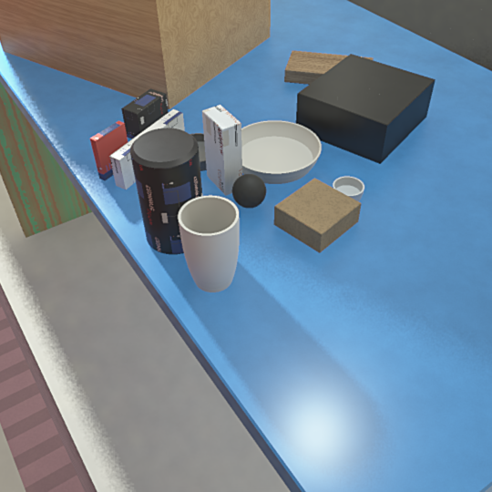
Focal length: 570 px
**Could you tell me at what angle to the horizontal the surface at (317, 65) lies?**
0°

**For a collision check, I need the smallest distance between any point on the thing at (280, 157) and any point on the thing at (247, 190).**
0.6 in

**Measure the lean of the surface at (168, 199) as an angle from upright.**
0°

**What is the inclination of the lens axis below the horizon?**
44°

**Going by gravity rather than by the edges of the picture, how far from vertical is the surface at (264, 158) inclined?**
90°

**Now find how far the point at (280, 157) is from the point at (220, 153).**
4.4 in

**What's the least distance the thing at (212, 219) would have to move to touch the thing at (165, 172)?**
0.7 in

